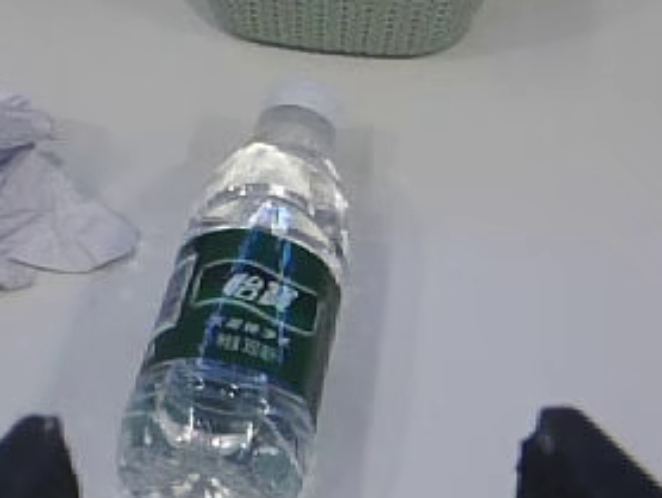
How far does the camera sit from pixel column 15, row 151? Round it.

44 centimetres

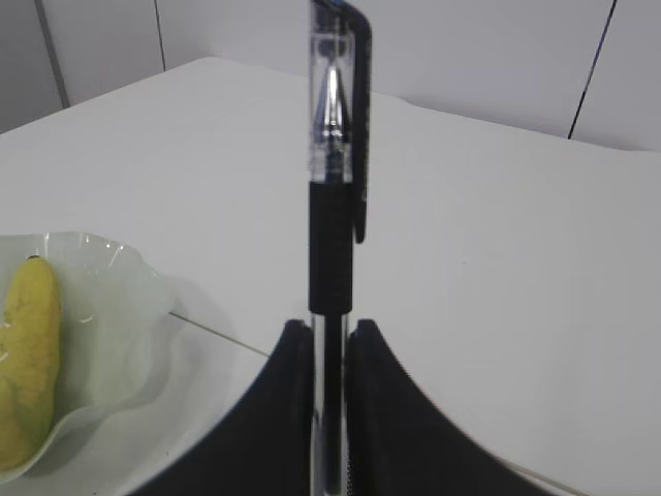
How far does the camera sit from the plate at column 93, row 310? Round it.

41 centimetres

